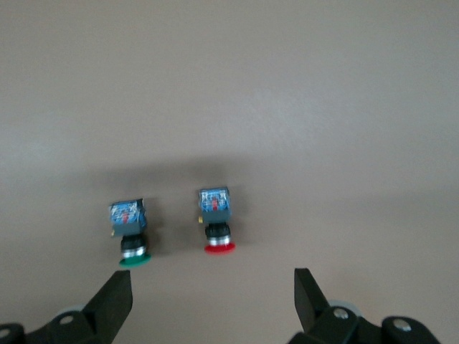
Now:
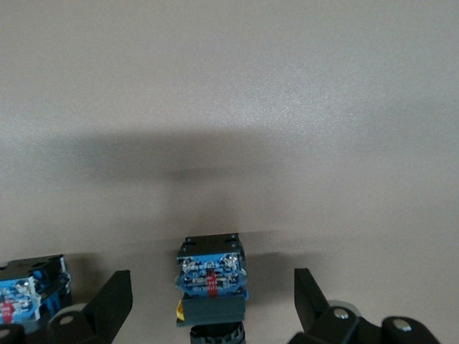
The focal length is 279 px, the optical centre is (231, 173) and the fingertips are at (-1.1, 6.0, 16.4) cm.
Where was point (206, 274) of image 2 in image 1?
[212, 200]
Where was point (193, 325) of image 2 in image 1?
[206, 223]
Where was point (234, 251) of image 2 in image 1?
[224, 190]
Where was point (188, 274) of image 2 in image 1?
[204, 200]
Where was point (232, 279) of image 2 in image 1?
[223, 202]
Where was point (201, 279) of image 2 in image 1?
[209, 202]
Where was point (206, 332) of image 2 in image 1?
[212, 227]
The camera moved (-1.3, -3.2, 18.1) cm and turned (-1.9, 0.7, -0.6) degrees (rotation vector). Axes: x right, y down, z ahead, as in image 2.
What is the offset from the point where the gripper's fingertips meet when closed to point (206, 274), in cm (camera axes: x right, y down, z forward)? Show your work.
In image 1: (212, 200)
Lens distortion: small
With the camera's turn undone = (212, 200) rotated by (1.9, -0.7, 0.6) degrees = (208, 190)
Shift in y = 190 - 274 = -84 px
Pixels from centre = 190 - 173 = 17 px
Depth = (focal length × move down - pixels from centre × move ahead) / shift = (279 × (-3.2) - 17 × 18.1) / (-84) = (-892.8 - 307.7) / (-84) = -1200.5 / (-84) = 14.3 cm
Right of the camera = (x - centre x) × depth / focal length = (206 - 231) × 14.3 / 279 = -1.3 cm
Down from the camera = (y - centre y) × depth / focal length = (274 - 173) × 14.3 / 279 = 5.2 cm
Offset = (right, down, depth) - fingertips = (-1.3, 5.2, 14.3) - (-1.1, 6.0, 16.4) = (-0.2, -0.8, -2.1) cm
Between the fingers? yes
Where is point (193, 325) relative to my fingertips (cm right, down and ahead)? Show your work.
In image 1: (206, 223)
Lens distortion: small
With the camera's turn undone = (206, 223) rotated by (1.9, -0.7, 0.6) degrees = (202, 213)
Shift in y = 213 - 325 = -112 px
Pixels from centre = 213 - 173 = 40 px
Depth = (focal length × move down - pixels from centre × move ahead) / shift = (279 × (-3.2) - 40 × 18.1) / (-112) = (-892.8 - 724) / (-112) = -1616.8 / (-112) = 14.4 cm
Right of the camera = (x - centre x) × depth / focal length = (193 - 231) × 14.4 / 279 = -2.0 cm
Down from the camera = (y - centre y) × depth / focal length = (325 - 173) × 14.4 / 279 = 7.8 cm
Offset = (right, down, depth) - fingertips = (-2.0, 7.8, 14.4) - (-1.1, 6.0, 16.4) = (-0.9, 1.8, -2.0) cm
Between the fingers? maybe
